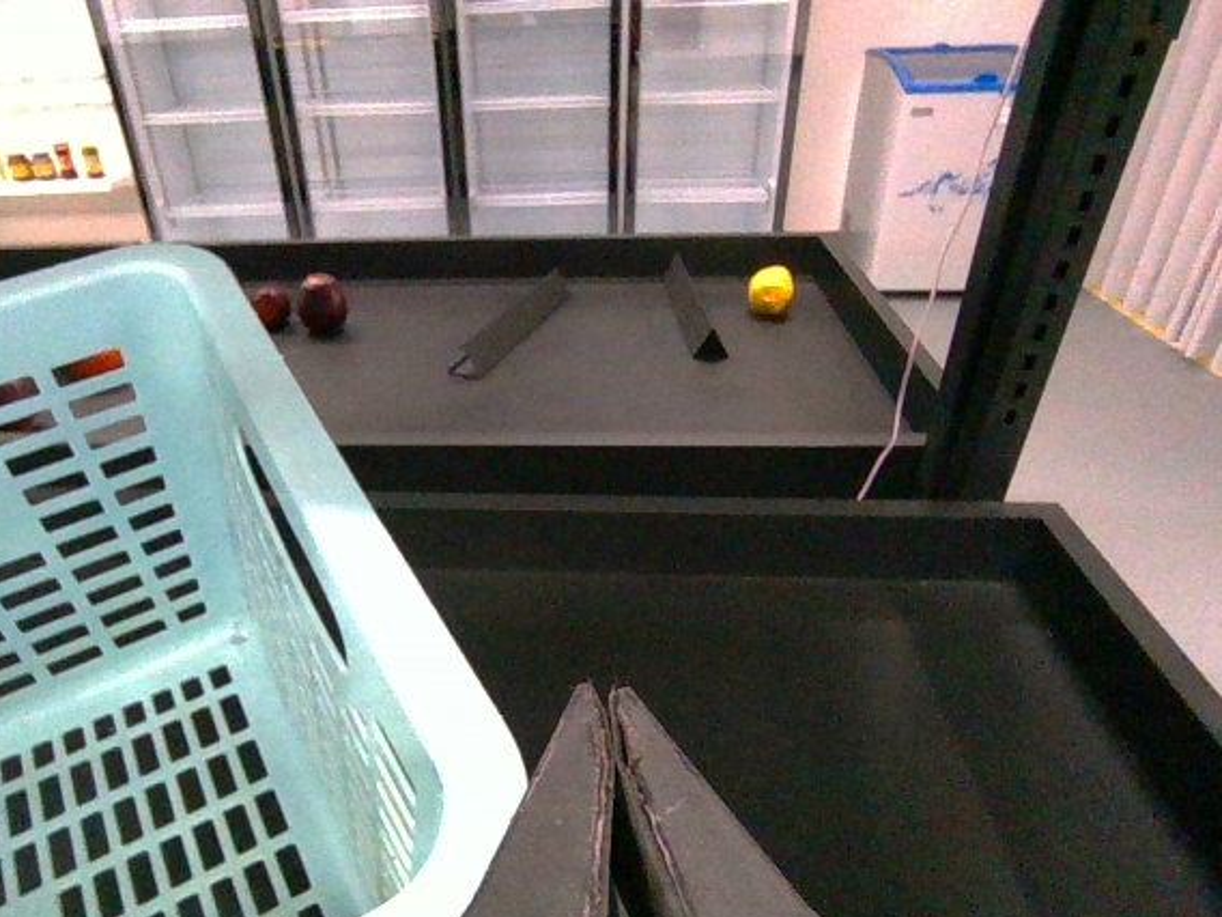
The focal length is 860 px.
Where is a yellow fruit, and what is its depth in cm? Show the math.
Position in the image: (771, 289)
Opposite edges: (770, 265), (770, 319)
Apparent size = 319 - 265 = 54 px
Real size: about 8.5 cm
Depth = focal length * real size / apparent size = 860 * 8.5 / 54 = 135.4 cm
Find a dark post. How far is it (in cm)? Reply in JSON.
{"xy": [1053, 235], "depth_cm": 64.9}
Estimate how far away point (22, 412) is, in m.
0.317
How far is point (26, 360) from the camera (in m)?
0.316
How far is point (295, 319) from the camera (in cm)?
137.4
